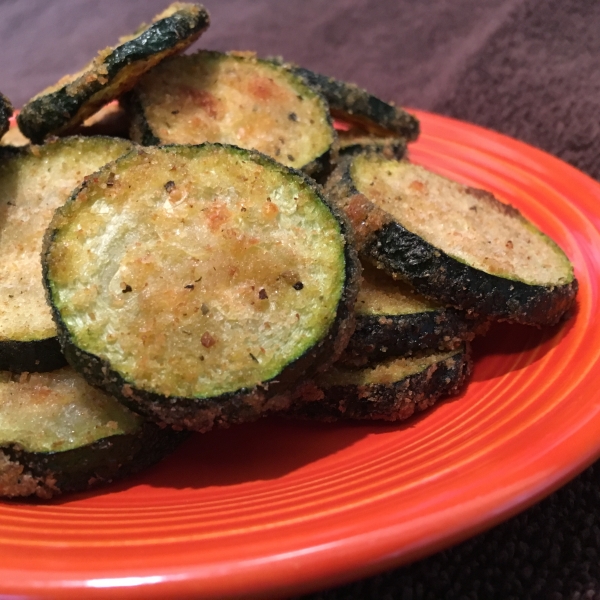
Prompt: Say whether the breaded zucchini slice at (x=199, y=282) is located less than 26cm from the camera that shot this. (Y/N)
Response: Y

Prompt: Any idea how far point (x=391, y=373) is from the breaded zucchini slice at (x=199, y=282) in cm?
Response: 4.2cm

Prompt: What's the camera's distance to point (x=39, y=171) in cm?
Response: 21.3cm

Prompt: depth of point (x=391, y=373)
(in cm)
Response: 19.0cm

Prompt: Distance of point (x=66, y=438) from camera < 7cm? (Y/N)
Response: N

